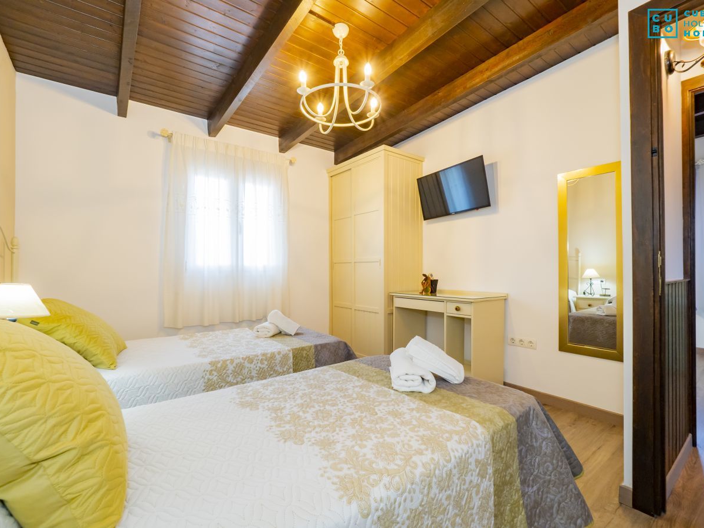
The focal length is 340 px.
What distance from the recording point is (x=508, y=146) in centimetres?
310

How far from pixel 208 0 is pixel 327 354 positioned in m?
2.44

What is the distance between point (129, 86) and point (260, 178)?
4.61ft

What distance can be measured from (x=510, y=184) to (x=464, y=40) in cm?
124

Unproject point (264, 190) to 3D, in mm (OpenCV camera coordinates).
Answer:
(-990, -833, 3846)

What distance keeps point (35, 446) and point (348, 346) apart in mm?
2079

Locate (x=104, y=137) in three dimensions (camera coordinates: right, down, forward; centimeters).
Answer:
(-225, -115, 307)

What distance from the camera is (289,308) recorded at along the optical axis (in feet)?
13.1

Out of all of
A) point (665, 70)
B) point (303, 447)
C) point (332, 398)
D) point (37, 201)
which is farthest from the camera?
point (37, 201)

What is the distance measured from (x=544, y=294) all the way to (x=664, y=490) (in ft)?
4.90

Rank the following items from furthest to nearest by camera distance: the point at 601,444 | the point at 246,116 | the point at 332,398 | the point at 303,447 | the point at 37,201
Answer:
the point at 246,116, the point at 37,201, the point at 601,444, the point at 332,398, the point at 303,447

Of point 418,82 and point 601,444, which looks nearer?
point 601,444

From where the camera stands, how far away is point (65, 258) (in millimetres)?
2882

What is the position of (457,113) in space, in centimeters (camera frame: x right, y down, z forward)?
(110, -157, 355)

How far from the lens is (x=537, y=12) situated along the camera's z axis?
2303 millimetres

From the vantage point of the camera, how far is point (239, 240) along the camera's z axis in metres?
3.65

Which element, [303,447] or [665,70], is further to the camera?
[665,70]

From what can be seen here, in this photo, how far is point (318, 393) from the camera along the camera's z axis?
1511 mm

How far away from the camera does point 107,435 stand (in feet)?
2.69

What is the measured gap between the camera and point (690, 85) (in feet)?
7.06

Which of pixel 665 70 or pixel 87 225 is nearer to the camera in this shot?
pixel 665 70

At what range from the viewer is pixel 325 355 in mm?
2477

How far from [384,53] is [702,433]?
347 cm
